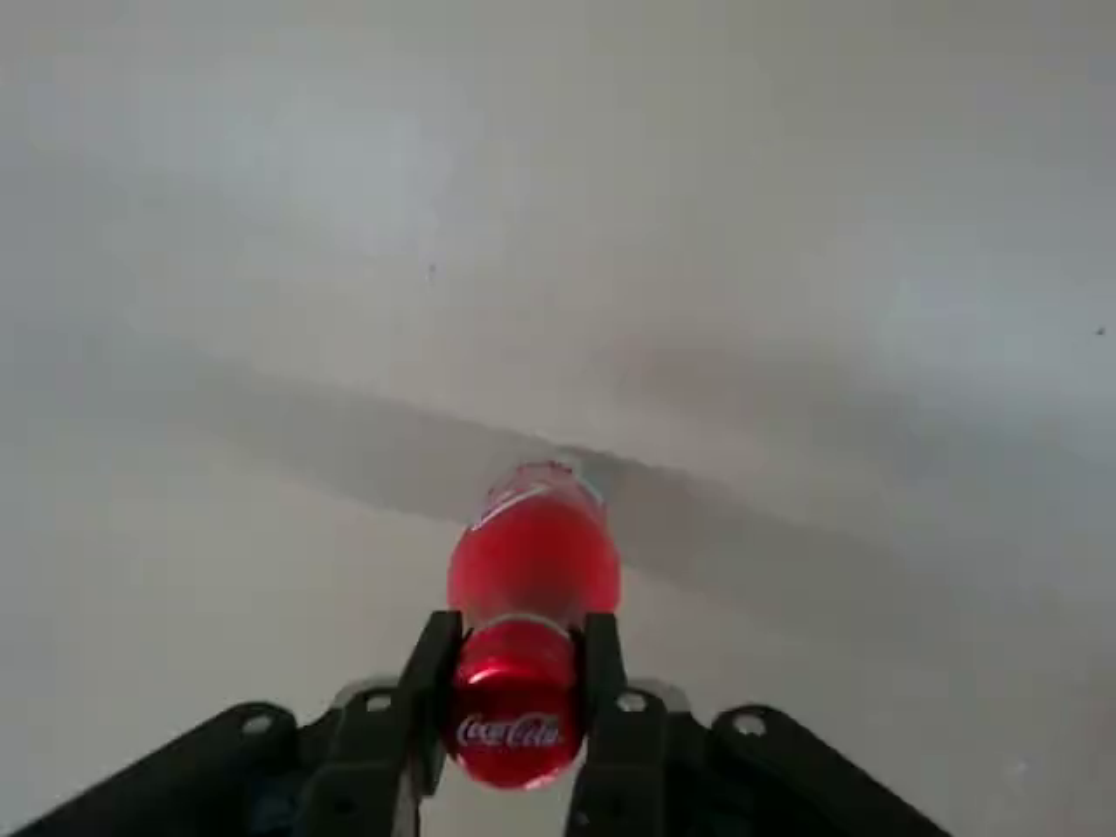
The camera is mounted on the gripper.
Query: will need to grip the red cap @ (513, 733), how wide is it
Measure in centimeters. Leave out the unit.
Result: 2.2
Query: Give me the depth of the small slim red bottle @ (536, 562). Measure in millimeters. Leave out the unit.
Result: 173
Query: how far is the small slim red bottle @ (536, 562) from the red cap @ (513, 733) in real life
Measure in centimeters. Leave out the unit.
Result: 5.5
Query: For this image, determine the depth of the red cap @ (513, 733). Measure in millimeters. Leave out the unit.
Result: 122
